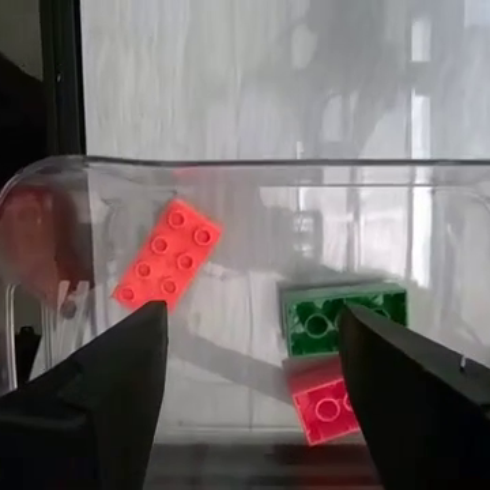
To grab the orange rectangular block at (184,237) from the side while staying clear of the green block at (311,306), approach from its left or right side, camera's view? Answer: left
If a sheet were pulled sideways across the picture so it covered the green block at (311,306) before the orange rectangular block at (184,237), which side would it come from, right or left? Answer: right
